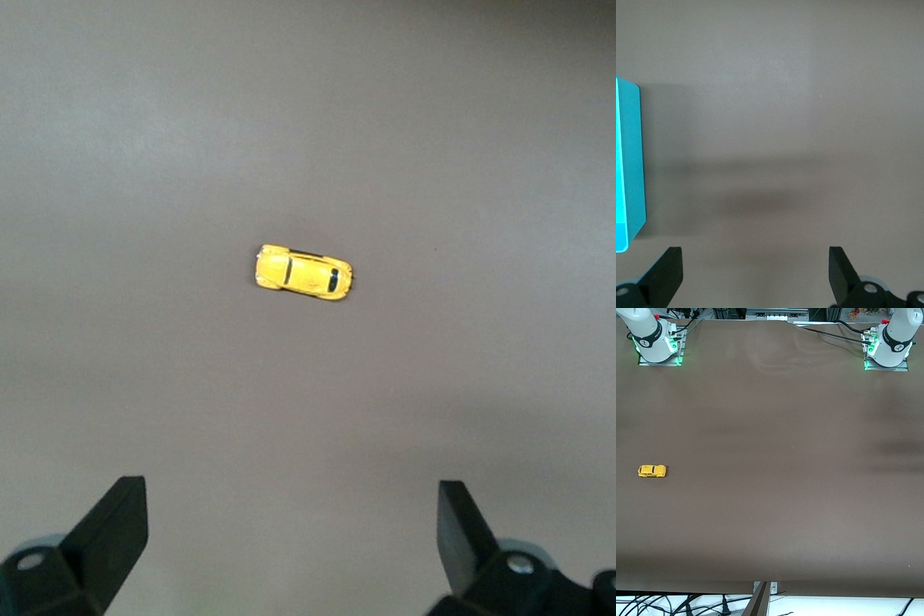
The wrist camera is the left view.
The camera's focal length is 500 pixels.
Prompt: What is the up/down distance the TCP must travel in the tool frame to align with the car at (304, 272)?
Response: 0.056 m up

Prompt: Say the depth of the car at (304, 272).
Response: 0.535 m

